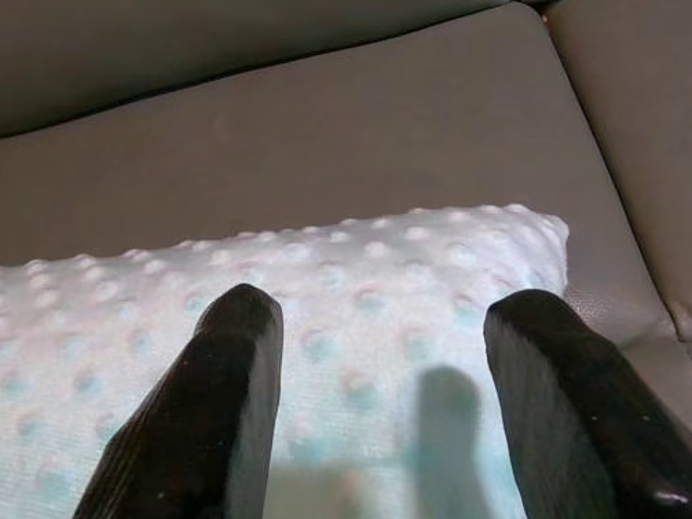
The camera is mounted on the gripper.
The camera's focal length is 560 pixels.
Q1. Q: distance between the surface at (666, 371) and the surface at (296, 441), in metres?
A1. 0.193 metres

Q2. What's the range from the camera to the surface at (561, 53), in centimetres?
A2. 40.3 centimetres

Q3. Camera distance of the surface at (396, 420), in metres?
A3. 0.127 metres

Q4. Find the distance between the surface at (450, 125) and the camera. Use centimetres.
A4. 36.2 centimetres

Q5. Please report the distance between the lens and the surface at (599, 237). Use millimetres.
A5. 289 millimetres

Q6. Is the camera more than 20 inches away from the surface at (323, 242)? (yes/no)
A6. no

